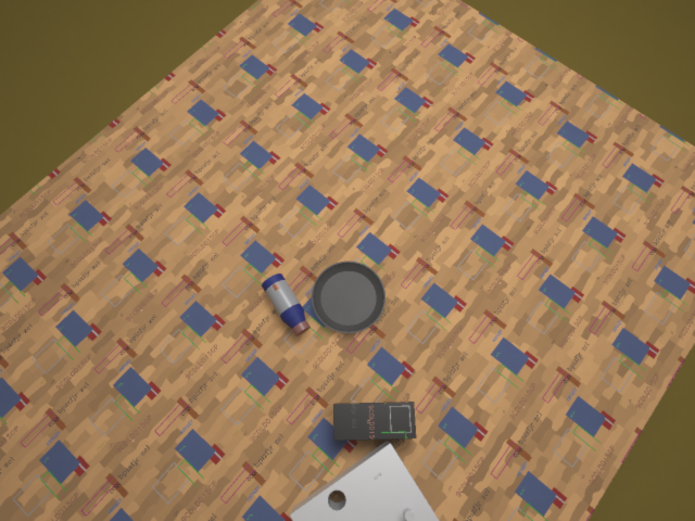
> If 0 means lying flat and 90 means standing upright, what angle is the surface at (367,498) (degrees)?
0 deg
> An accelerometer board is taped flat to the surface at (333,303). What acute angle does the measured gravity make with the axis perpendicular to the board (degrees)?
0 deg
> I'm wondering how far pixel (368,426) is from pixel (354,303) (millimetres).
219 mm
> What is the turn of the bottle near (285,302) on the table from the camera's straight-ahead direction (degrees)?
34 deg
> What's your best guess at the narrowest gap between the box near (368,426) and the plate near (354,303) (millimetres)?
119 mm
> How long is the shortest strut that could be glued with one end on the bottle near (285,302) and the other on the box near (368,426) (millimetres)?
132 mm
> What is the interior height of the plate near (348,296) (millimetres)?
12 mm
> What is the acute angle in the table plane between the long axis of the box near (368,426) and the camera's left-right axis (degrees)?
1 deg
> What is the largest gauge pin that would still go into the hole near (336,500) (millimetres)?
28 mm
